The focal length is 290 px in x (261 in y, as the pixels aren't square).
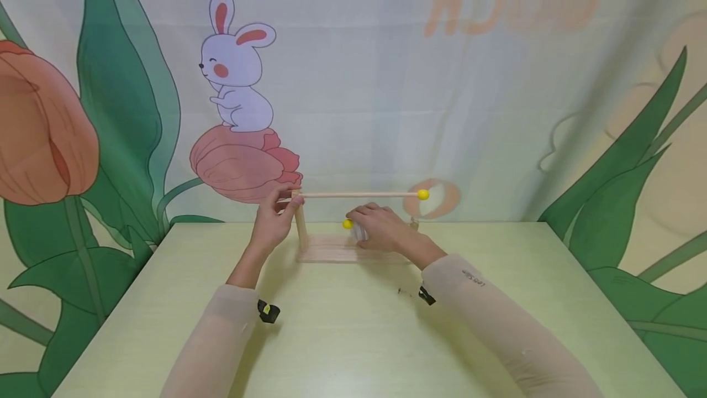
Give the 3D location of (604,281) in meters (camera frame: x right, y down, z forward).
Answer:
(0.523, 0.190, 0.595)

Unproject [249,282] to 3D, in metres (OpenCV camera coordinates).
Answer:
(-0.171, 0.150, 0.468)

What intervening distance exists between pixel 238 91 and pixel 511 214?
28.77 inches

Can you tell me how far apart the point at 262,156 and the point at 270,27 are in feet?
0.888

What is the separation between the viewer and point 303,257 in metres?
0.665

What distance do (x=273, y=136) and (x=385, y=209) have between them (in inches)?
11.19

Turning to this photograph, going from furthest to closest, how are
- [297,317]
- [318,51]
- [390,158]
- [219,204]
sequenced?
[219,204] > [390,158] > [297,317] > [318,51]

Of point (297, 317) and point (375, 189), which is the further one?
point (375, 189)

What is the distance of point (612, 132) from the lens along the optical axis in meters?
0.563

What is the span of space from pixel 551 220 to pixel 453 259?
481 millimetres

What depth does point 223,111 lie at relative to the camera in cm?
54.2

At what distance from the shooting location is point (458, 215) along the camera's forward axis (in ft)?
2.538

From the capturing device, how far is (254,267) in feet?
1.554

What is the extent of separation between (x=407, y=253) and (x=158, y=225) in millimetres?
631

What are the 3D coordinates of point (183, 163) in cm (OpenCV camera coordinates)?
(-36.8, -8.7, 62.0)

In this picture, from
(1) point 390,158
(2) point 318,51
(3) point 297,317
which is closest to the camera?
(2) point 318,51

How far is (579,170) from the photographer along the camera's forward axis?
2.129 feet

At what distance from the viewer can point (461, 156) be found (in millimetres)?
642

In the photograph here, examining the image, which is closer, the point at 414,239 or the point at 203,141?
the point at 414,239

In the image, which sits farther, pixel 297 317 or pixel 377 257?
pixel 377 257

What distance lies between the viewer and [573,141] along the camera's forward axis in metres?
0.608

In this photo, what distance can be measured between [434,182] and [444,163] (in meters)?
0.060

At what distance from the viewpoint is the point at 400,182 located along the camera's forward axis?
0.685m
